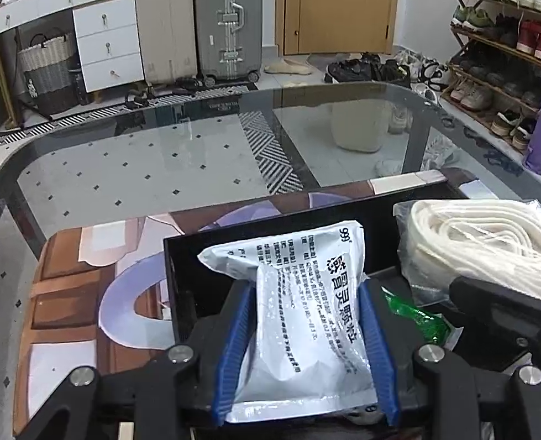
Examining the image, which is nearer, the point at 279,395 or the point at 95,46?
the point at 279,395

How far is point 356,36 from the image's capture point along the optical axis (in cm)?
223.4

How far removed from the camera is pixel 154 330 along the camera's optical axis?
0.680ft

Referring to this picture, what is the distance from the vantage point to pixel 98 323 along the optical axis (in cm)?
20.8

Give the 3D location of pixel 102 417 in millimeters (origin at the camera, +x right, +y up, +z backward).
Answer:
(-41, -47, -64)

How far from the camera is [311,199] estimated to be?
1.006ft

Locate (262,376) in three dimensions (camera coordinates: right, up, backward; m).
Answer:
(-0.004, -0.048, -0.098)

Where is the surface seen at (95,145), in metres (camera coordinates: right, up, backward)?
(-0.277, 0.112, -0.474)

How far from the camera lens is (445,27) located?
1.757 meters

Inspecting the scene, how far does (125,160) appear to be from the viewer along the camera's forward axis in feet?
1.517

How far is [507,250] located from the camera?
12.5 cm

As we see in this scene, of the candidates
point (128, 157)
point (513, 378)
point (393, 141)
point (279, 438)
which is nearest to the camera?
point (513, 378)

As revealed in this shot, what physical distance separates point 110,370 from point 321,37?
249.5 cm

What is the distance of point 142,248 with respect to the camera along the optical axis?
26.3cm

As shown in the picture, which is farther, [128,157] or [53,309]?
[128,157]

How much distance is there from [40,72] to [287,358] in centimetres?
209.9

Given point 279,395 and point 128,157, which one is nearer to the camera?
point 279,395

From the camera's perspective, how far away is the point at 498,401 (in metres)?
0.058

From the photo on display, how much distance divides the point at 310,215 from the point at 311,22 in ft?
7.802

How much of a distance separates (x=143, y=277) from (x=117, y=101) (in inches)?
69.25

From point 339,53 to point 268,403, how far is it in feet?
8.575

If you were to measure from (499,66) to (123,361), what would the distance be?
1826 millimetres

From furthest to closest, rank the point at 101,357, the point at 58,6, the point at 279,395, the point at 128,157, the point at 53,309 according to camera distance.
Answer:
the point at 58,6 > the point at 128,157 > the point at 53,309 > the point at 101,357 > the point at 279,395
